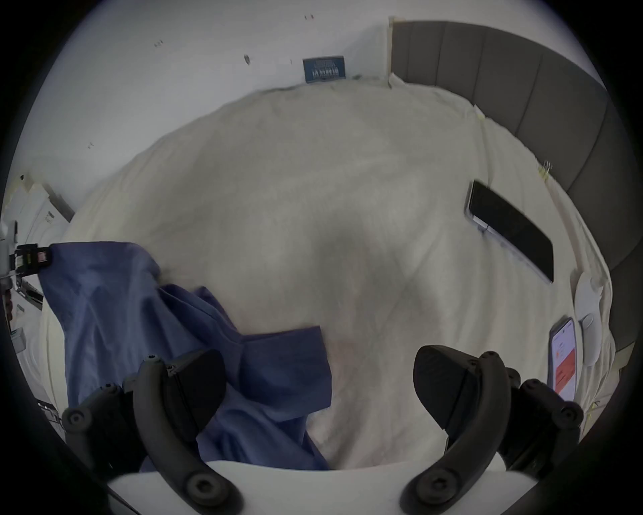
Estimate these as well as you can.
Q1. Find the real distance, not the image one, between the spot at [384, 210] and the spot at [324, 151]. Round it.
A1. 0.12 meters

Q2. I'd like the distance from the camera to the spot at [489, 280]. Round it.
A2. 0.12 meters

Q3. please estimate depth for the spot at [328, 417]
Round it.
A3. 0.09 meters

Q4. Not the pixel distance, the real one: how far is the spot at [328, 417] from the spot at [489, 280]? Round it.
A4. 0.16 meters

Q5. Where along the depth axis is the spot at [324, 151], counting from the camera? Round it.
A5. 0.21 meters

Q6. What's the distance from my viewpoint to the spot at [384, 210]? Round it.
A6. 0.16 meters

